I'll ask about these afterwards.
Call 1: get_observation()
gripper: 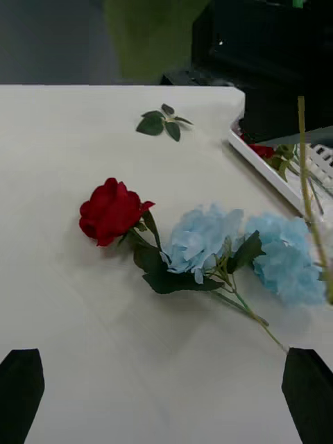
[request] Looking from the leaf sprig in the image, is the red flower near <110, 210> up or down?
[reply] Down.
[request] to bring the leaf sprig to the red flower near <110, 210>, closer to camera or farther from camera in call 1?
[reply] Closer.
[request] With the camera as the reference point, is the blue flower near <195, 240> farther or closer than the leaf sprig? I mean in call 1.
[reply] Closer.
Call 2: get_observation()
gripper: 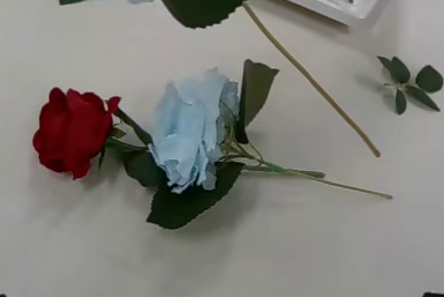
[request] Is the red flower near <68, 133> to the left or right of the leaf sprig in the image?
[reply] Left.
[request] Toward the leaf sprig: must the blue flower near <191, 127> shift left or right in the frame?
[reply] Right.
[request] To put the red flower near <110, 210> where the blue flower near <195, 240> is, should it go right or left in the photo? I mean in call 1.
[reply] Right.
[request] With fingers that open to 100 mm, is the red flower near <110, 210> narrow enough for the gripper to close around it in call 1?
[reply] Yes.
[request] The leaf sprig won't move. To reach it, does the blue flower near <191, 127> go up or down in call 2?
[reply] Up.
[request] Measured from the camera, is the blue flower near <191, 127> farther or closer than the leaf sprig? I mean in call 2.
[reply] Closer.
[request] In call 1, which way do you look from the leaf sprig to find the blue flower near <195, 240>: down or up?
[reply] Down.
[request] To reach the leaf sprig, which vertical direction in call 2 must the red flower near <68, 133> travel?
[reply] Up.
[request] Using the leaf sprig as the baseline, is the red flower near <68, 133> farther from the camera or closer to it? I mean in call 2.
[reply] Closer.
